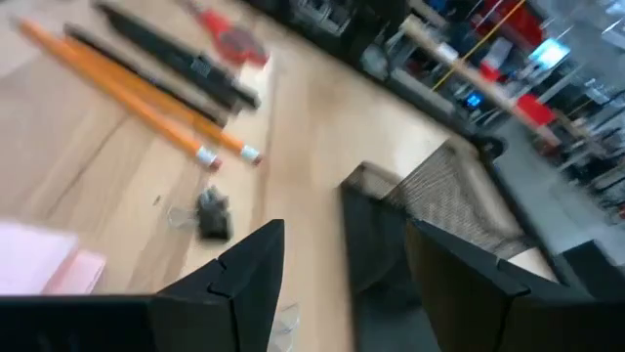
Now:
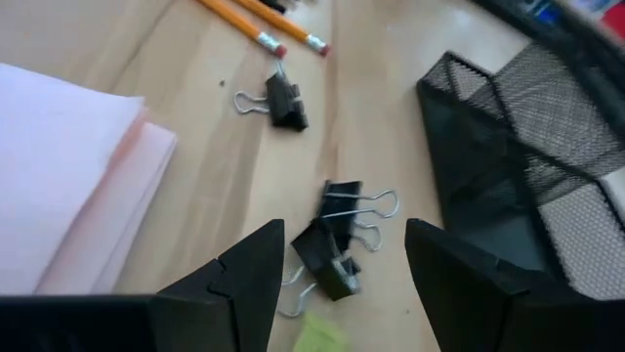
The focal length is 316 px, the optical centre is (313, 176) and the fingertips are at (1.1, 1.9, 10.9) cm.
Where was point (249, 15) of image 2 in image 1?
[191, 131]
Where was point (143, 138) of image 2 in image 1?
[72, 270]
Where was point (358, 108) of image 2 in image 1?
[284, 212]
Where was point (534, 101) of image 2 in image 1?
[433, 197]
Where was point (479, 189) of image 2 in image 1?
[390, 281]
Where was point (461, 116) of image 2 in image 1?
[375, 215]
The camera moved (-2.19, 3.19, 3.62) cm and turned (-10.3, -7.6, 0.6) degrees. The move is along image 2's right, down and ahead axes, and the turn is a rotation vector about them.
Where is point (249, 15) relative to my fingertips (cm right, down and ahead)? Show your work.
In image 1: (191, 131)
Lens distortion: small
Corrected for the turn = (191, 131) rotated by (10.3, 7.6, -0.6) degrees = (232, 75)
Parallax in y = 75 − 15 = 60 px
Pixels from centre = 75 − 176 = -101 px
Depth = (focal length × move down − pixels from centre × move ahead) / parallax = (316 × 3.19 − (-101) × 3.62) / 60 = (1008.04 − (-365.62)) / 60 = 1373.66 / 60 = 22.9 cm
Right of the camera ≈ -4.7 cm
Down from the camera ≈ -11.8 cm
From the fingertips = (right, down, depth) − fingertips = (-4.7, -11.8, 22.9) − (1.1, 1.9, 10.9) = (-5.8, -13.7, 12.0) cm
Would the fingertips close on that exact spot? no
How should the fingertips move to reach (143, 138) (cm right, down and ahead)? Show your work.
In image 1: (72, 270)
Lens distortion: small
Corrected for the turn = (72, 270) rotated by (10.3, 7.6, -0.6) degrees = (140, 208)
Parallax in y = 208 − 138 = 70 px
Pixels from centre = 208 − 176 = 32 px
Depth = (focal length × move down − pixels from centre × move ahead) / parallax = (316 × 3.19 − 32 × 3.62) / 70 = (1008.04 − 115.84) / 70 = 892.2 / 70 = 12.7 cm
Right of the camera = (x − centre x) × depth / focal length = (143 − 313) × 12.7 / 316 = -6.8 cm
Down from the camera = (y − centre y) × depth / focal length = (138 − 176) × 12.7 / 316 = -1.5 cm
From the fingertips = (right, down, depth) − fingertips = (-6.8, -1.5, 12.7) − (1.1, 1.9, 10.9) = (-7.9, -3.4, 1.8) cm
Would the fingertips close on that exact spot? no
